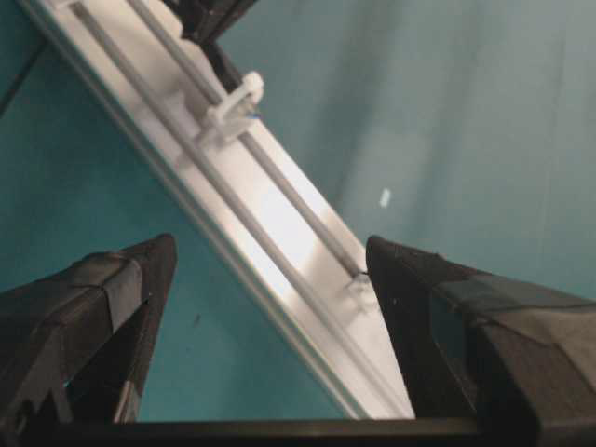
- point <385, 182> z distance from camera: 375 millimeters
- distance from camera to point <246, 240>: 302 millimeters
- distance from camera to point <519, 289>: 103 millimeters
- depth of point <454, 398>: 120 millimeters
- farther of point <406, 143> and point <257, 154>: point <406, 143>
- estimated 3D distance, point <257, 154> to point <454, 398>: 219 millimeters
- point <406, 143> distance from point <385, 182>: 35 millimeters
